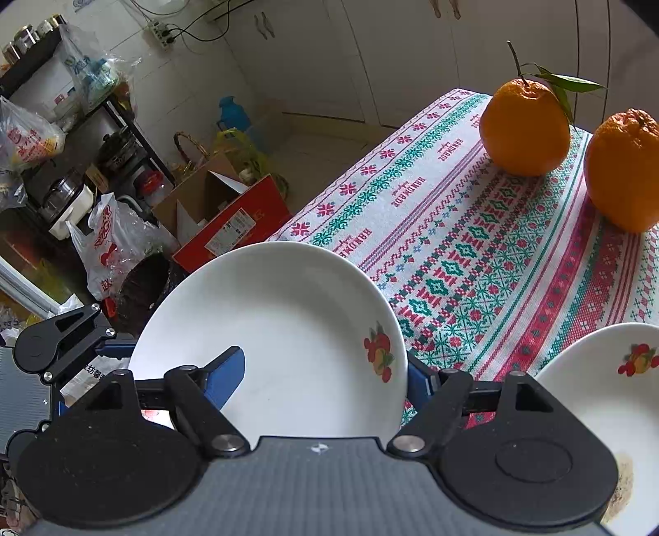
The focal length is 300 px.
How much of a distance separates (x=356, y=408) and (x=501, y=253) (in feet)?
0.441

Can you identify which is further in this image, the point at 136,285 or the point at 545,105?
the point at 136,285

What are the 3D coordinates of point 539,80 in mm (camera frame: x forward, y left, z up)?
(142, -160, 147)

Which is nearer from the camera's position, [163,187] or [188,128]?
[163,187]

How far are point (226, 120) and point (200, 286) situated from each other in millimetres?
1417

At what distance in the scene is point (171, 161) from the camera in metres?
1.352

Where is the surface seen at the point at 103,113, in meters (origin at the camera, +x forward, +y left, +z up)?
(1.010, 1.016, 0.798)

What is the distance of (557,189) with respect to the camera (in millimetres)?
184

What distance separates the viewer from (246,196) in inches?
26.80

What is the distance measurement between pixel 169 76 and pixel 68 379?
61.53 inches

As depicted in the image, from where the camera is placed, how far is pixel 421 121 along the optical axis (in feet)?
0.911

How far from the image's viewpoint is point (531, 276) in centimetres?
16.0

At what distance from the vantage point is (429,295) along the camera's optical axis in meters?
0.179

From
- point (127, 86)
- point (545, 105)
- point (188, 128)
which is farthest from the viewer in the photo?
point (188, 128)

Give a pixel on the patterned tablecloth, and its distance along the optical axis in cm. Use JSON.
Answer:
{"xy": [474, 255], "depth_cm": 18.2}

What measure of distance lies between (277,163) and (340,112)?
0.392m

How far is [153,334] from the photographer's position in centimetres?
16.9

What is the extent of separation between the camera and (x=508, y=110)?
0.540 ft

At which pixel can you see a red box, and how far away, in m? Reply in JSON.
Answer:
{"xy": [231, 222], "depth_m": 0.697}
